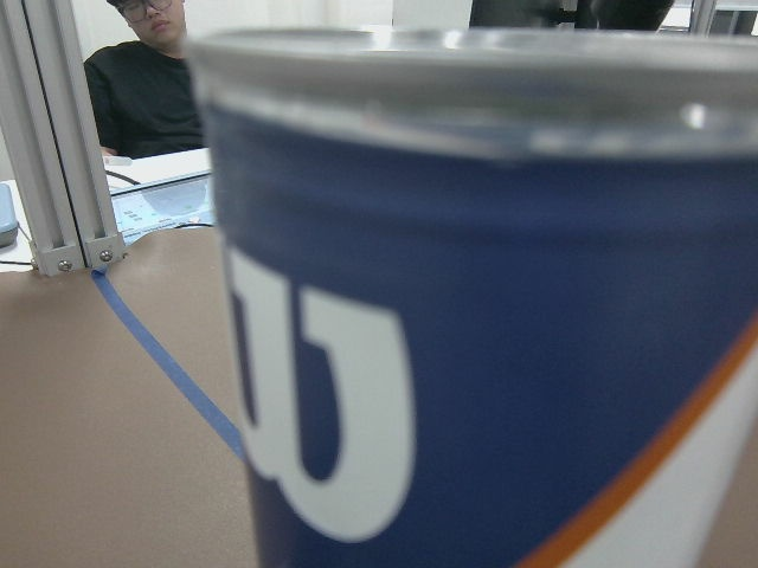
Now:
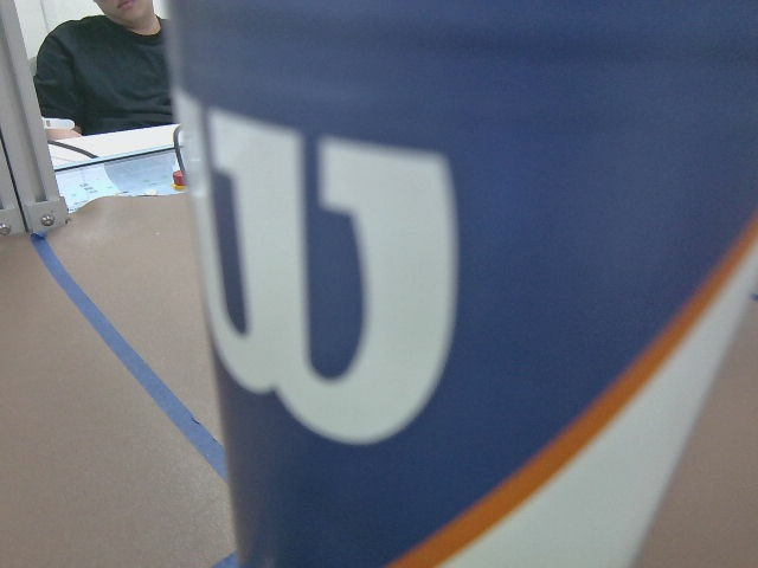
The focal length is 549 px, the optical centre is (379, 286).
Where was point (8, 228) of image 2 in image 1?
[69, 265]
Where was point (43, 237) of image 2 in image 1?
[103, 273]
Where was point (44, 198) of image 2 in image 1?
[103, 234]
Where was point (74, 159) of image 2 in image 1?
[117, 185]
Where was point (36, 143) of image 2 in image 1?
[96, 182]
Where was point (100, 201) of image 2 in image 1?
[153, 235]
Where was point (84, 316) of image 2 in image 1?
[151, 356]
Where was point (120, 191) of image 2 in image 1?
[163, 218]
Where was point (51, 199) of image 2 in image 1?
[109, 235]
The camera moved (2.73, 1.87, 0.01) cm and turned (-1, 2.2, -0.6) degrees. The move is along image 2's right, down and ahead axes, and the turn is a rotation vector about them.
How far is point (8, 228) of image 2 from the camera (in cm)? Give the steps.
Same point in image 1: (69, 265)
Lens distortion: small
Corrected for the turn = (69, 265) rotated by (1, -2.2, 0.6) degrees = (41, 251)
Disparity in x = 41 - 8 = 33 px
Pixels from centre = 41 - 379 = -338 px
Depth = (focal length · move right - pixels from centre · move ahead) / disparity = (549 · 2.73 - (-338) · 0.01) / 33 = (1498.77 - (-3.38)) / 33 = 1502.15 / 33 = 45.5 cm
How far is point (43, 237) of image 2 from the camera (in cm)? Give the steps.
Same point in image 1: (103, 273)
Lens distortion: small
Corrected for the turn = (103, 273) rotated by (1, -2.2, 0.6) degrees = (76, 260)
Disparity in x = 76 - 43 = 33 px
Pixels from centre = 76 - 379 = -303 px
Depth = (focal length · move right - pixels from centre · move ahead) / disparity = (549 · 2.73 - (-303) · 0.01) / 33 = (1498.77 - (-3.03)) / 33 = 1501.8 / 33 = 45.5 cm
